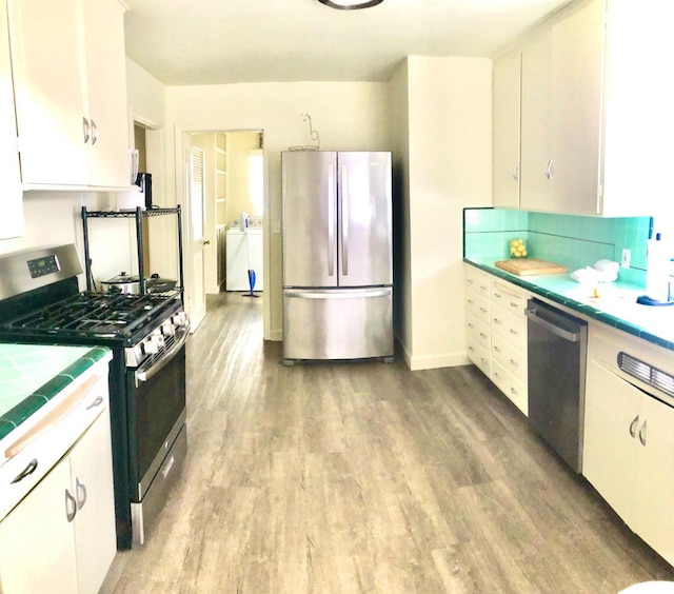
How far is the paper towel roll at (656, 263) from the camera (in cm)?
253.9
